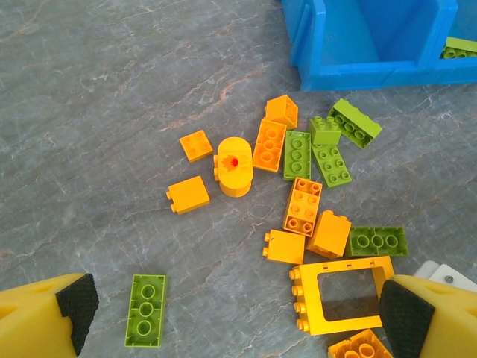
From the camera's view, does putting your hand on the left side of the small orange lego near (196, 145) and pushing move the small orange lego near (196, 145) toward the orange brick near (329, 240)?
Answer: yes
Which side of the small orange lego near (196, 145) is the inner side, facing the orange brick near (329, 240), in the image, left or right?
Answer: right
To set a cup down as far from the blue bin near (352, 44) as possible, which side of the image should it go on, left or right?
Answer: left
